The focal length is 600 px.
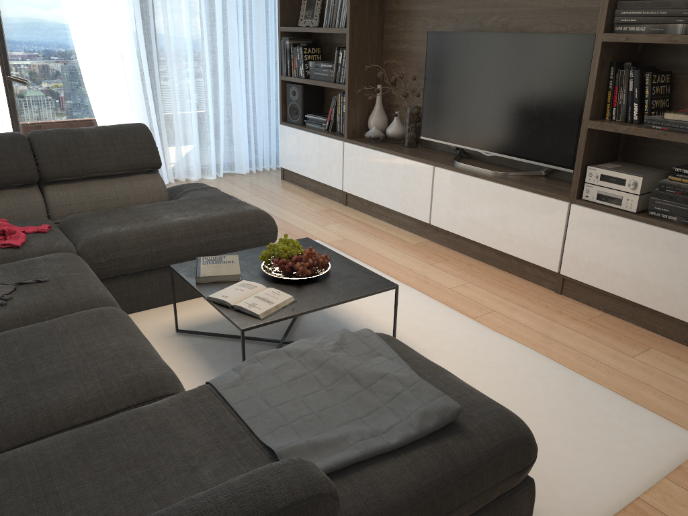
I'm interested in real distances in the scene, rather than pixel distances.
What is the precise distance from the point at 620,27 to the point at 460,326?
1543 millimetres

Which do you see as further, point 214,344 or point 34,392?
point 214,344

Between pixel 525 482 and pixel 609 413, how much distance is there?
2.66ft

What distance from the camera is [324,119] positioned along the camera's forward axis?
488cm

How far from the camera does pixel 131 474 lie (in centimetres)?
128

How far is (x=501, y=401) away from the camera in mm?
2242

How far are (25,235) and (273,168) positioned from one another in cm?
333

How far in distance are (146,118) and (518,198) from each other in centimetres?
313

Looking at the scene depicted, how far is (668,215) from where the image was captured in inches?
106

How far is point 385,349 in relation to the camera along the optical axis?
174 centimetres

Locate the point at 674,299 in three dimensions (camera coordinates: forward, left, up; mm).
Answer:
(2673, -1482, -185)

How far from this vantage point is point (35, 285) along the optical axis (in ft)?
7.14

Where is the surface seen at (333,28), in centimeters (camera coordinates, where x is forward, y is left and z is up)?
(440, 8, 169)

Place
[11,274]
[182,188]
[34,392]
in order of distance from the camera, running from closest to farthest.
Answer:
1. [34,392]
2. [11,274]
3. [182,188]

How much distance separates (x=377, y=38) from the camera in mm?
4407

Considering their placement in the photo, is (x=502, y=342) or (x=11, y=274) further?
(x=502, y=342)

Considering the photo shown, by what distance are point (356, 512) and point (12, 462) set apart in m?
0.76

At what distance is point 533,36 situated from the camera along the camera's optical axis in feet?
10.6

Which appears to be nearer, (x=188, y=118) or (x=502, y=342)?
(x=502, y=342)

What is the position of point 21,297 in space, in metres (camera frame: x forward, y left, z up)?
(2.08, 1.12, -0.14)

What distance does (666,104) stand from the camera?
2.81 metres

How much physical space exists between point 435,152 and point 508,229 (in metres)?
0.95

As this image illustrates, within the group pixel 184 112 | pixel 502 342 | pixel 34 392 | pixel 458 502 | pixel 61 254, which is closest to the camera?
pixel 458 502
